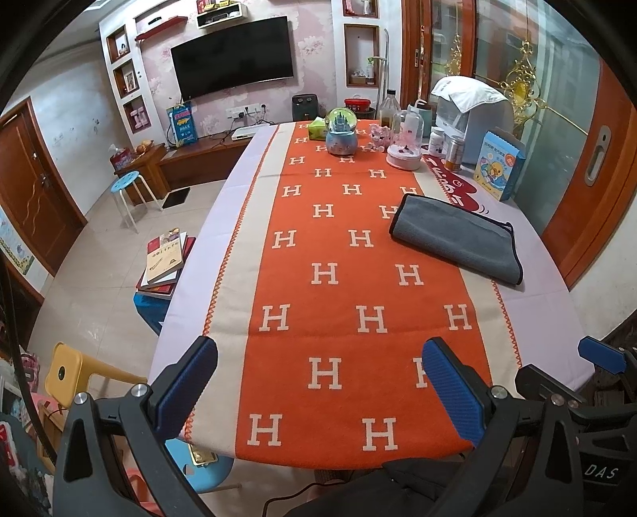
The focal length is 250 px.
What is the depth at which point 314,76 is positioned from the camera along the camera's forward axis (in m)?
1.69

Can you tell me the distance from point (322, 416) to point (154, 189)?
258.4 cm

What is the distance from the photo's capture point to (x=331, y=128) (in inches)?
25.71

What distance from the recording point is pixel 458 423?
6.8cm

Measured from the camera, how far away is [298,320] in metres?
0.37

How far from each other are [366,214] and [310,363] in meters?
0.34

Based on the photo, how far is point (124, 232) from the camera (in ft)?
5.99

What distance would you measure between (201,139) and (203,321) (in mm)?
2444

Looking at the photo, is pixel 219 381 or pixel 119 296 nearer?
pixel 219 381

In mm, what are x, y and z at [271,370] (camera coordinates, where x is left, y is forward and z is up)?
(64, 322, -143)

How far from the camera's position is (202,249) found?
0.48 m

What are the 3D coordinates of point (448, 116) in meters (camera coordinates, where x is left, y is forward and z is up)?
(-0.464, 0.645, 0.541)

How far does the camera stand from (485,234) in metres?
0.45

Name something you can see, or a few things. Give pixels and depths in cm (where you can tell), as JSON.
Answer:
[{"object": "table", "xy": [541, 313]}, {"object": "blue carton", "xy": [497, 165], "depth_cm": 50.1}, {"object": "snow globe", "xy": [340, 131], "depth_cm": 65.6}, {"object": "glass dome", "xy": [405, 139]}]

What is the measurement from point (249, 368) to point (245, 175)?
0.56 meters

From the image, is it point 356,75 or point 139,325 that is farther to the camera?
point 356,75

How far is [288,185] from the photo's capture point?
2.001 feet

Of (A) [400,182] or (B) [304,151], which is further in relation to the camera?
(B) [304,151]
